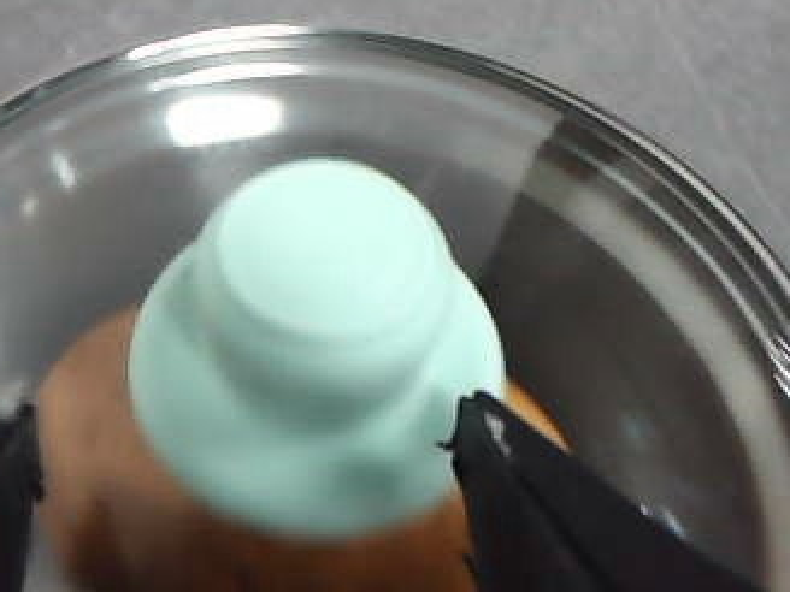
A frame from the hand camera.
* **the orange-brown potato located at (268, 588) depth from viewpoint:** 145 millimeters
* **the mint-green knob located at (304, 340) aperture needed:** 45 millimeters
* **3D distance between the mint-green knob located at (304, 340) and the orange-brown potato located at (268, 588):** 42 millimeters
